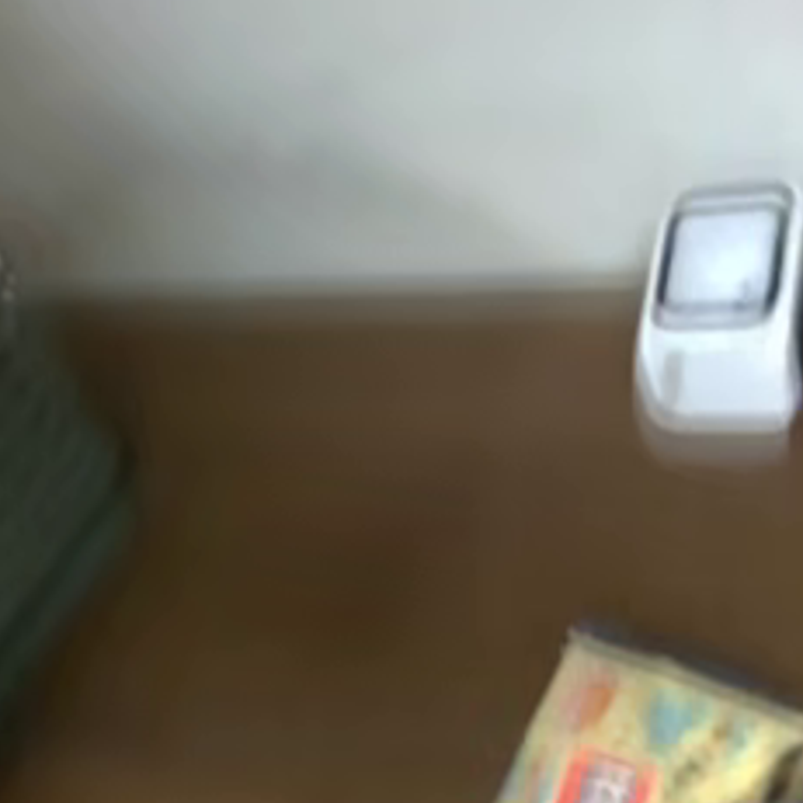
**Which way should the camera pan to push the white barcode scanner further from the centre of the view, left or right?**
left

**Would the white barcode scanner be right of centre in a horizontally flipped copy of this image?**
no

